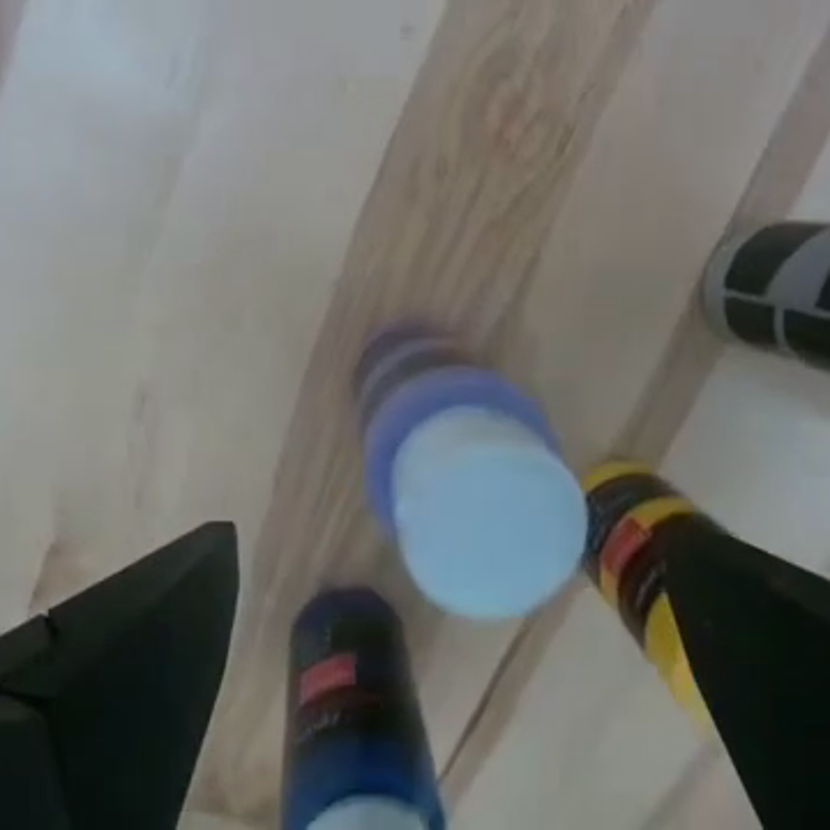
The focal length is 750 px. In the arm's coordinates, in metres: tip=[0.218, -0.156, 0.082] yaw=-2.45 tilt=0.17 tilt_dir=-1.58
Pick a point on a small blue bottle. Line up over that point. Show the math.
Small blue bottle: pixel (457, 473)
Where the gripper would land: (472, 554)
Offset right in the image: about -0.003 m
Offset up in the image: about 0.013 m
Image right, in the arm's axes = (cos(yaw), sin(yaw)) = (cos(-2.45), sin(-2.45)) = (-0.770, -0.638)
Image up, in the arm's axes = (-sin(yaw), cos(yaw)) = (0.638, -0.770)
Move = offset right * image right + offset up * image up = -0.003 * (-0.770, -0.638) + 0.013 * (0.638, -0.770) = (0.011, -0.008) m
Target = tip + move = (0.218, -0.156) + (0.011, -0.008) = (0.229, -0.164) m
Length of the move = sqrt(0.011^2 + (-0.008)^2) = 0.014 m
Lined up already (within 0.02 m)? 0.014 < 0.02, so yes
